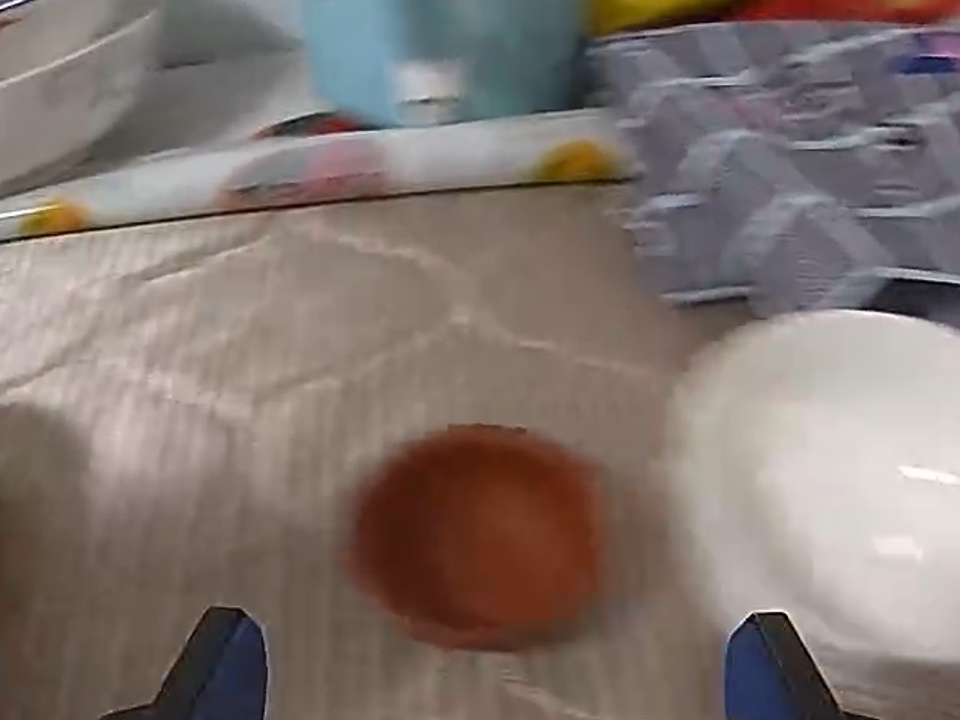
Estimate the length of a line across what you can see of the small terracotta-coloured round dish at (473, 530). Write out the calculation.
Actual span ≈ 7.0 cm
Opposite edges: (352, 537), (600, 537)
Apparent span = 600 - 352 = 248 px
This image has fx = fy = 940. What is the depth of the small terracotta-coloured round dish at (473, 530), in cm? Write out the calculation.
Distance = focal length × actual span / apparent span = 940 × 7.0 / 248 = 26.5 cm
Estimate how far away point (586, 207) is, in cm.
42.0
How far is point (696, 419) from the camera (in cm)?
24.4
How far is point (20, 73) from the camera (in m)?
0.39
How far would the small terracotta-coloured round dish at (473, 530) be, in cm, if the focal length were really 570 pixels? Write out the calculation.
Distance = focal length × actual span / apparent span = 570 × 7.0 / 248 = 16.1 cm
